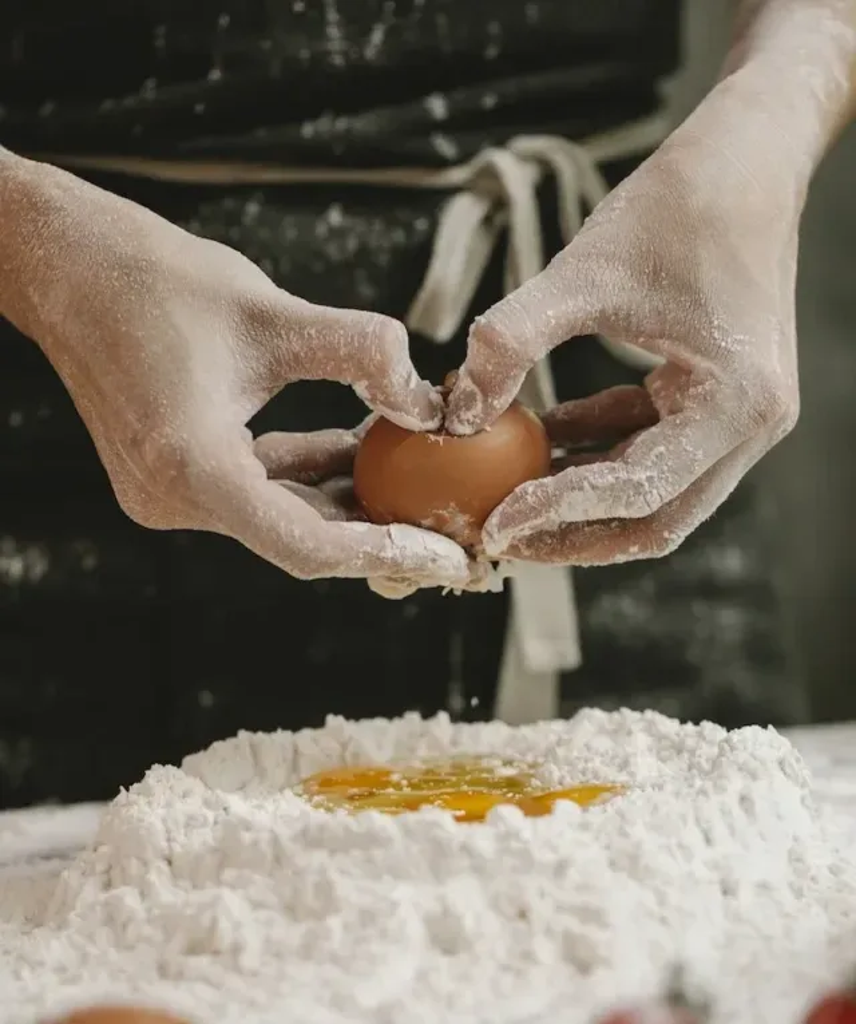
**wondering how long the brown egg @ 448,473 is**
approximately 5.5 cm

